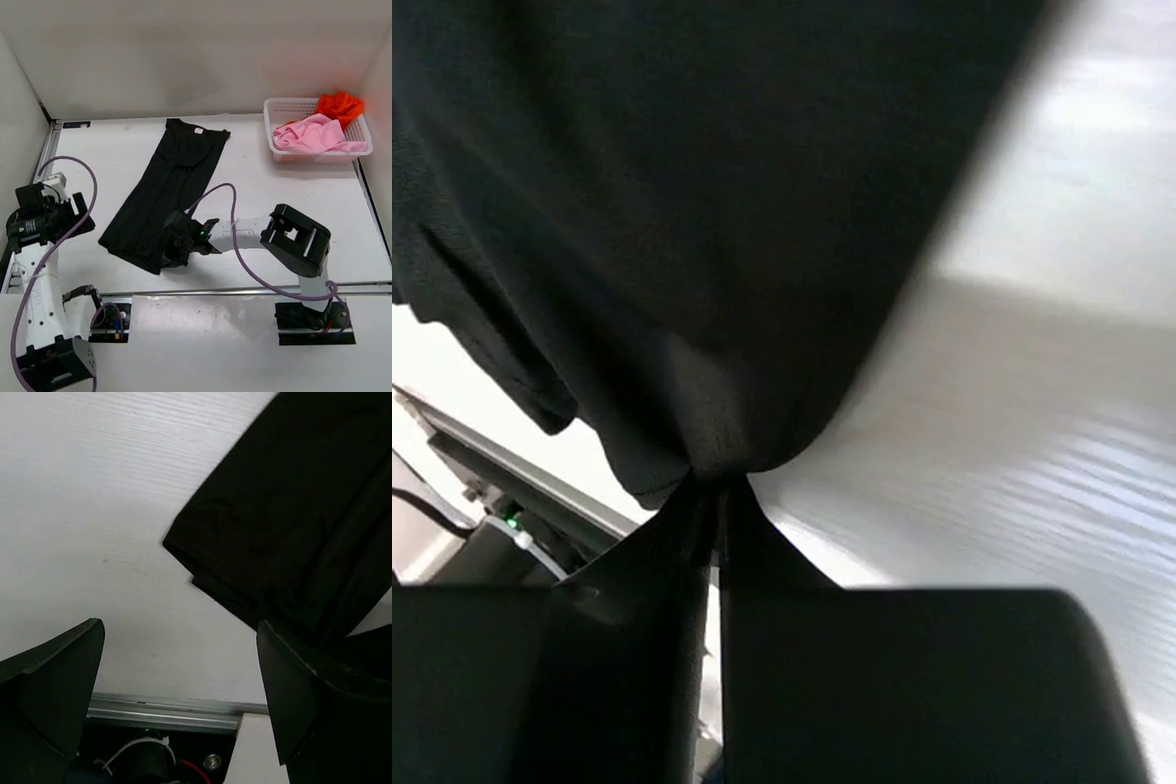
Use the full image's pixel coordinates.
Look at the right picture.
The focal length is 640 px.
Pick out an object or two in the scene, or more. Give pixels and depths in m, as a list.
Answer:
- cloth (667, 246): 0.099 m

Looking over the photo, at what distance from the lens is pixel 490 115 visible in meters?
0.101

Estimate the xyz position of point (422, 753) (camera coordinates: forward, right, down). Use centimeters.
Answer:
(2.7, -1.6, 1.6)

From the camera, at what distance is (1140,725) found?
116 millimetres

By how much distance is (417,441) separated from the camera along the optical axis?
1.338 ft

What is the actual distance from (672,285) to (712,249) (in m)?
0.014

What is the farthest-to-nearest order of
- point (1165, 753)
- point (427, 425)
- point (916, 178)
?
point (427, 425)
point (1165, 753)
point (916, 178)

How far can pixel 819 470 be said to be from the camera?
4.79 inches

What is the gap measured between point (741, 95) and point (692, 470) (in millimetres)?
81

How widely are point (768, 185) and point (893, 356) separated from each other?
2.8cm

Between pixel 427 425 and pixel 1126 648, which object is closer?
pixel 1126 648

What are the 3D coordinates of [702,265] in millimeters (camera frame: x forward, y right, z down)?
(98, -12, -19)

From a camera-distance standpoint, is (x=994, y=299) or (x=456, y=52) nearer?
(x=994, y=299)

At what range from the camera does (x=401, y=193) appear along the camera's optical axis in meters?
0.143

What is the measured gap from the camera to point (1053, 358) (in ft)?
0.231

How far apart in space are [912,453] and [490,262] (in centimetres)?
9.3

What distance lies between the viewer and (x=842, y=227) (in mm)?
78

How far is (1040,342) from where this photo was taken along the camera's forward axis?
0.231 ft
